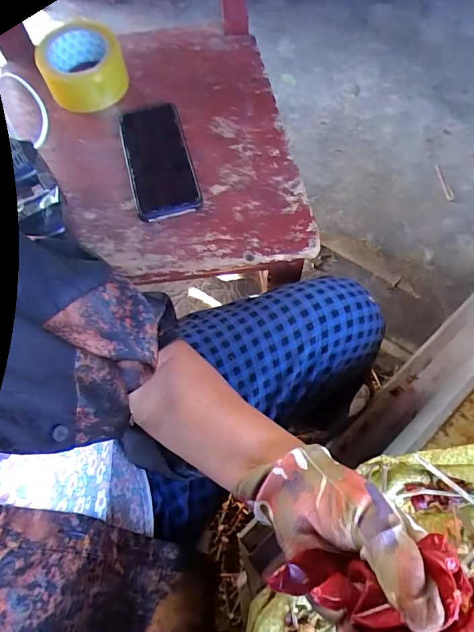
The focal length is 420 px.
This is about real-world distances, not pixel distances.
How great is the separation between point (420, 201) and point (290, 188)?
0.790 m

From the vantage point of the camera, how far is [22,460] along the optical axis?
0.237 m

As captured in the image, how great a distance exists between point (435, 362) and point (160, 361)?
16.75 inches

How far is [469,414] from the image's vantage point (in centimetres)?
34.5

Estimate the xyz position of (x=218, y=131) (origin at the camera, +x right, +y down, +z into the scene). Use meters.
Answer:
(-0.024, -0.240, 0.544)

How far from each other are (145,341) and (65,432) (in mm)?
87

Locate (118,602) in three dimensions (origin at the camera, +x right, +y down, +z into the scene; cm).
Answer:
(-8.4, 20.3, 29.5)

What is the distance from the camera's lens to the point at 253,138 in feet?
1.765

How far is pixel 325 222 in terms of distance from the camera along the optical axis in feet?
3.587

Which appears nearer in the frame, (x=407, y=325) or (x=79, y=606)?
(x=79, y=606)

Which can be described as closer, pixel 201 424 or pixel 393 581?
pixel 393 581

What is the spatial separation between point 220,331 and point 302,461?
0.195 metres

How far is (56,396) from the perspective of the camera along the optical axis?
253 mm

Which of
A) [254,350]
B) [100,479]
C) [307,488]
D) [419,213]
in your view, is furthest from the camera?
[419,213]

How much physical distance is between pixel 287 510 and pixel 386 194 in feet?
3.623

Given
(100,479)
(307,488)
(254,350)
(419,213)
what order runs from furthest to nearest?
(419,213) → (254,350) → (100,479) → (307,488)

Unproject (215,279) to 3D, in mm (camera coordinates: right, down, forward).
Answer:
(-52, -88, 1002)

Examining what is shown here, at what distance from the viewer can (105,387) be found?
0.287 meters

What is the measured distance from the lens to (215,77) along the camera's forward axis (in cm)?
59.2

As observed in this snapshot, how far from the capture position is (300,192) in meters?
0.508

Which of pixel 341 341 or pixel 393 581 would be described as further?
pixel 341 341

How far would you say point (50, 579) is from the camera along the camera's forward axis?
240 mm

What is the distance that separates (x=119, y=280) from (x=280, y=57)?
1.485 meters
